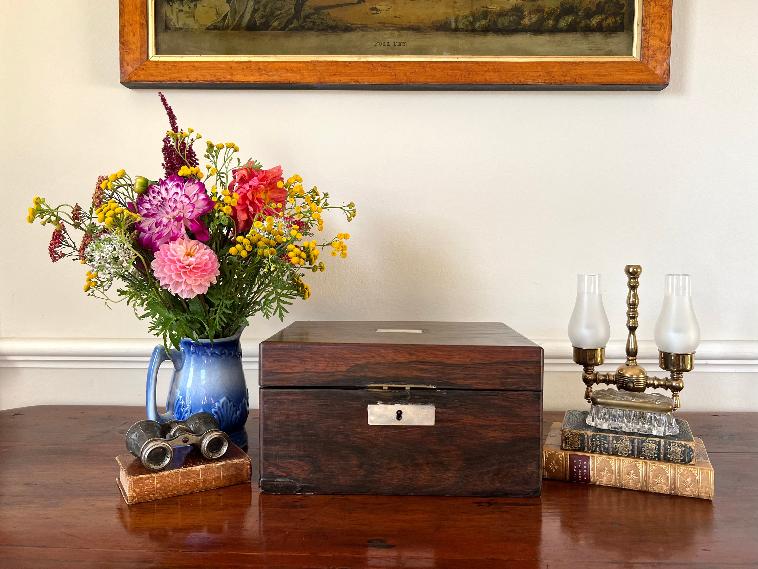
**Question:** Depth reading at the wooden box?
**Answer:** 73.8 centimetres

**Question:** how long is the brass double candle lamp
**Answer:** 19.3 centimetres

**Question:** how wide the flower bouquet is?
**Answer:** 36.9 centimetres

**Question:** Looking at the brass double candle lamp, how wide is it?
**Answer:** 13.7 centimetres

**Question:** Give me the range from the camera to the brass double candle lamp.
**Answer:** 82.2 centimetres

